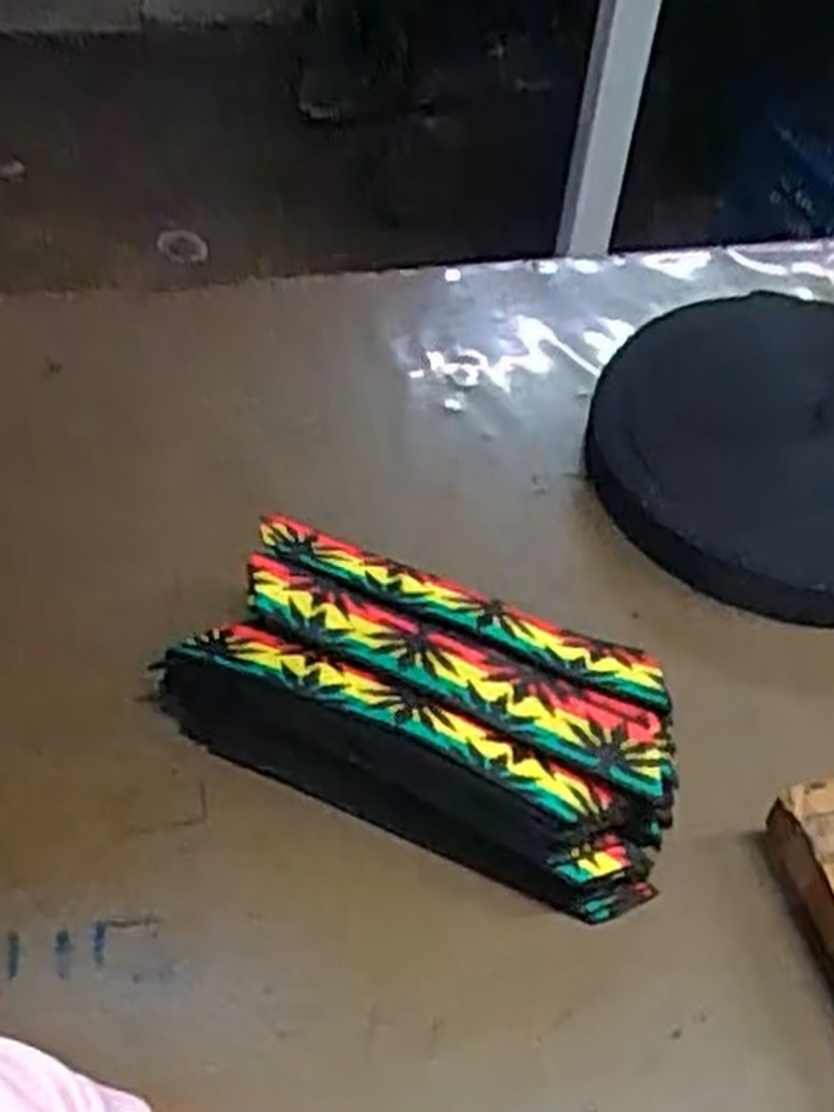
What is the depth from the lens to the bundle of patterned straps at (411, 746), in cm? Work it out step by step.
Edges: (149, 665), (654, 895)
Actual size parallel to the image plane ≈ 21.1 cm
Size in the image = √((654 - 149)² + (895 - 665)²) = 555 px
Focal length ≈ 1190 px
Depth = focal length × actual size / size in the image = 1190 × 21.1 / 555 = 45.2 cm
